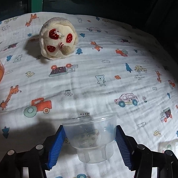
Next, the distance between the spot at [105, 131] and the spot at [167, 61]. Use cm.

That's roughly 45.9 cm.

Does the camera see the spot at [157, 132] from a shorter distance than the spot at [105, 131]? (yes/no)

No.

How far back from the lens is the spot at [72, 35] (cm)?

Close to 18.0 cm.

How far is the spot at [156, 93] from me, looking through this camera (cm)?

About 21.9 cm.

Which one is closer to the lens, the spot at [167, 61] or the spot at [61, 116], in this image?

the spot at [61, 116]

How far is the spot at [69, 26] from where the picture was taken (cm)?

Close to 16.5 cm.

